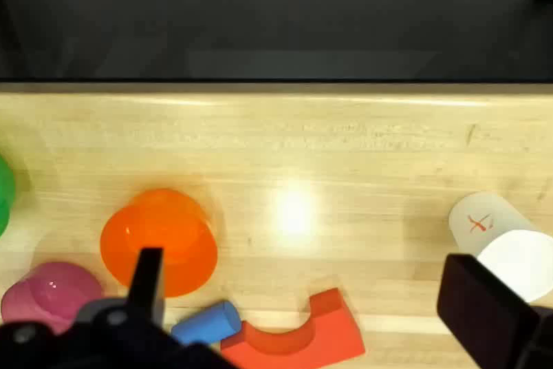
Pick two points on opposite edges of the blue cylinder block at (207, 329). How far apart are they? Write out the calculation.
Actual size ~ 4.0 cm
Opposite edges: (198, 311), (215, 342)
Size in pixels = sqrt((215 - 198)**2 + (342 - 311)**2) = 35 px
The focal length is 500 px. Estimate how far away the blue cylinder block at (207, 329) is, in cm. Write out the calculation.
Distance = focal length * actual size / size in pixels = 500 * 4.0 / 35 = 57.1 cm
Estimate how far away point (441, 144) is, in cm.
47.5
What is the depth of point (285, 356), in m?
0.58
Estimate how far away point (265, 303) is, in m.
0.59
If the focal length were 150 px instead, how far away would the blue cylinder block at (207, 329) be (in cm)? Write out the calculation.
Distance = focal length * actual size / size in pixels = 150 * 4.0 / 35 = 17.1 cm
